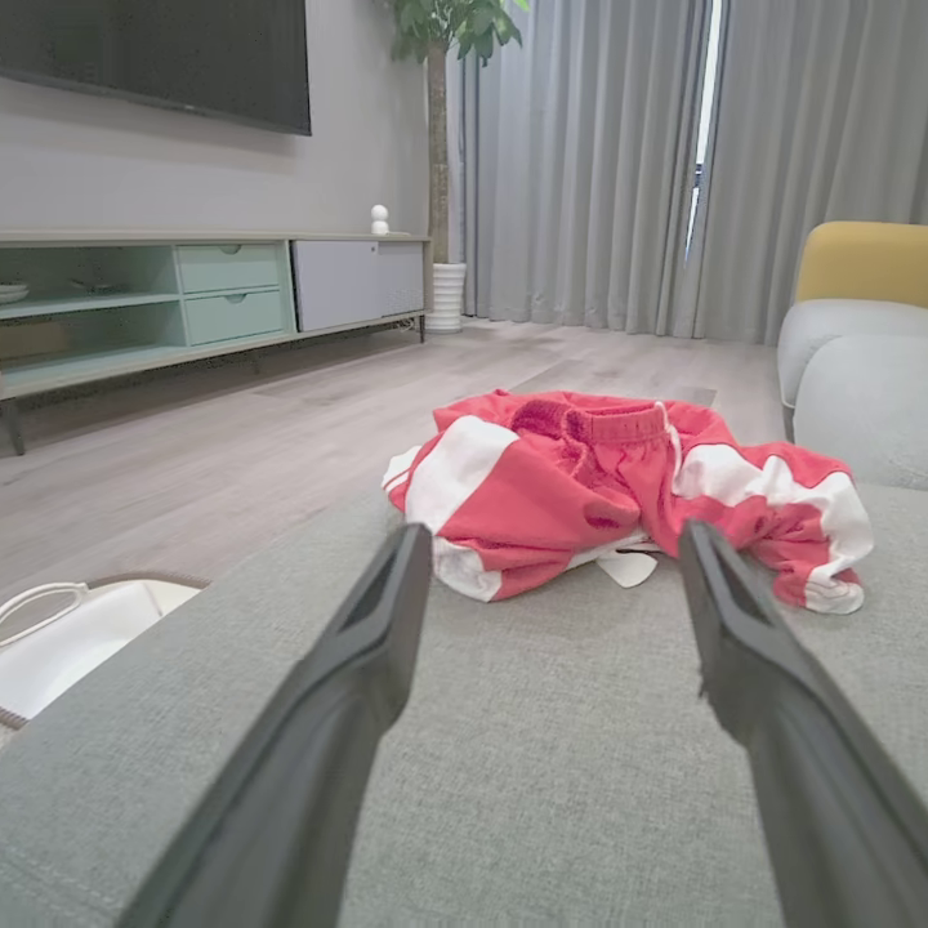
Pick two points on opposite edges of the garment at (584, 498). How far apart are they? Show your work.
Physical size ≈ 25.6 cm
Opposite edges: (386, 491), (863, 508)
Apparent size = √((863 - 386)² + (508 - 491)²) = 477 px
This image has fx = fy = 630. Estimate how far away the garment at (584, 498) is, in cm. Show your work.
Distance from the camera = focal length × physical size / apparent size = 630 × 25.6 / 477 = 33.8 cm
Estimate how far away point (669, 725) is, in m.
0.249
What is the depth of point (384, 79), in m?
2.985
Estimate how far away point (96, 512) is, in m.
1.230
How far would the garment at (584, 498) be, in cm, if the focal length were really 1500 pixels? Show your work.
Distance from the camera = focal length × physical size / apparent size = 1500 × 25.6 / 477 = 80.5 cm
